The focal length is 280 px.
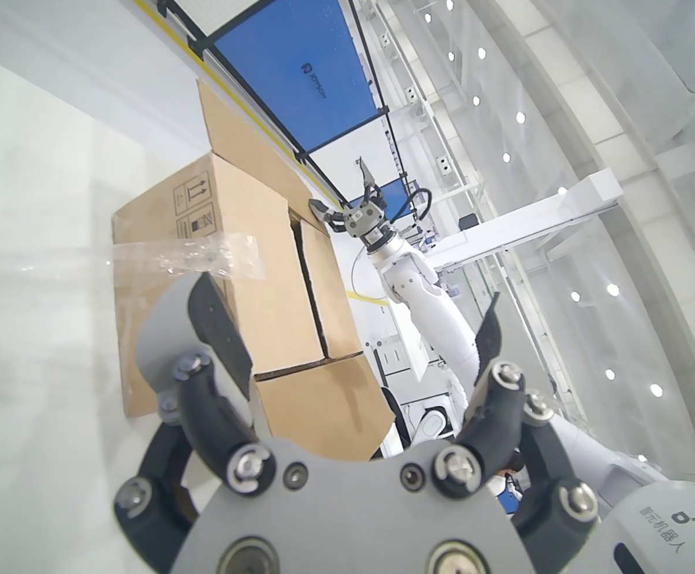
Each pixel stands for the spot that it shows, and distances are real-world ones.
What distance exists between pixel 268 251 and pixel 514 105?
23.544 ft

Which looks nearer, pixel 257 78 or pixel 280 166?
pixel 280 166

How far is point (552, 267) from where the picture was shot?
6.338 meters

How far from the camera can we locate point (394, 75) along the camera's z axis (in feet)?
16.640

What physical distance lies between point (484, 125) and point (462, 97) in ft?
2.634

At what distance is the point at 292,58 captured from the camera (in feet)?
7.145

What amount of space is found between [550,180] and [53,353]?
275.98 inches

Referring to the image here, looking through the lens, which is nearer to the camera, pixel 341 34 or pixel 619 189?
pixel 341 34

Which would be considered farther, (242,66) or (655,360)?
(655,360)

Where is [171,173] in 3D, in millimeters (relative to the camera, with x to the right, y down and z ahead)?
(-283, -182, 436)

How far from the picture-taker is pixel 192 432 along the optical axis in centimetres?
6.6

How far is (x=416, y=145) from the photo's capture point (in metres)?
5.651

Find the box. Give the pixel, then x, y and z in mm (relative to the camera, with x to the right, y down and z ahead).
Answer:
[253,263], at (-95, -24, 280)

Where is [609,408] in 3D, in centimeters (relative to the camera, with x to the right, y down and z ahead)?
(568.8, 266.4, 558.1)

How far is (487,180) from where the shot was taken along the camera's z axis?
6061mm

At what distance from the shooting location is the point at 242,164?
12.75 inches

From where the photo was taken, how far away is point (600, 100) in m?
4.163

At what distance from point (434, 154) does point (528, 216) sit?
2221 mm
